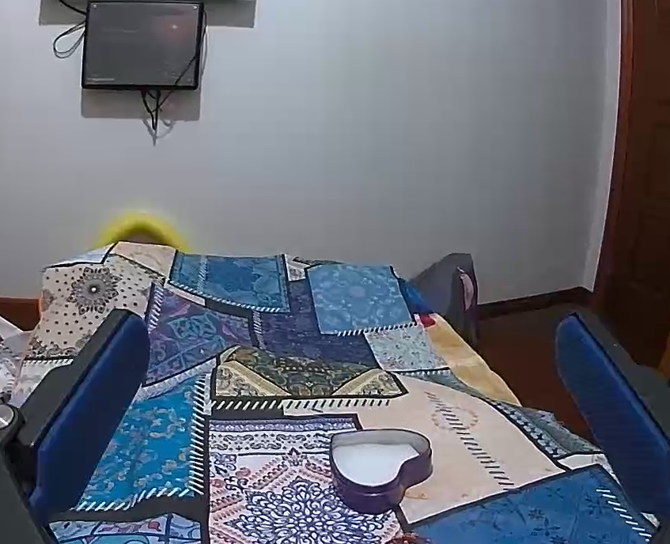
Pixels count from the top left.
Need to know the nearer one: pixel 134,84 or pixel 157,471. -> pixel 157,471
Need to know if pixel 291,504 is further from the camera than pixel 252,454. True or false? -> false
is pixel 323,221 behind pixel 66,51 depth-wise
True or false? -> true
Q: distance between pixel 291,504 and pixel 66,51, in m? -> 1.52 m
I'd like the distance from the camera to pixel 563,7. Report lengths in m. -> 1.77 m
